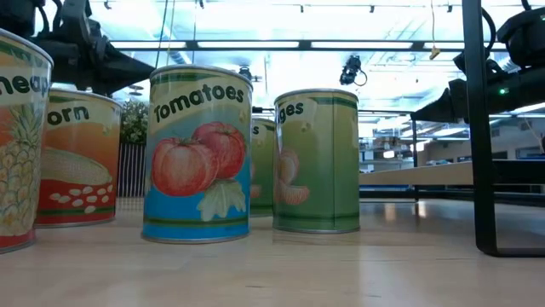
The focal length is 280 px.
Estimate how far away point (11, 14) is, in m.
0.353
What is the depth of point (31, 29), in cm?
38.4
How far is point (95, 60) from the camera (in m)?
0.377
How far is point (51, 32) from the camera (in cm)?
37.8
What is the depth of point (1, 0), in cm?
34.8
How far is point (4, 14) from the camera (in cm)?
35.2
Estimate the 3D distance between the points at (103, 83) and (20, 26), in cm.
12.1
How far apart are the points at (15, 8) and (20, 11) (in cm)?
0.5
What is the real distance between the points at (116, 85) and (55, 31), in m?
0.098
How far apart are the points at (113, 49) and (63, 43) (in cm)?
5.8
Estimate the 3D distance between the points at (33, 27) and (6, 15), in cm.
3.0
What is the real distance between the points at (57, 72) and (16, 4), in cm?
9.6
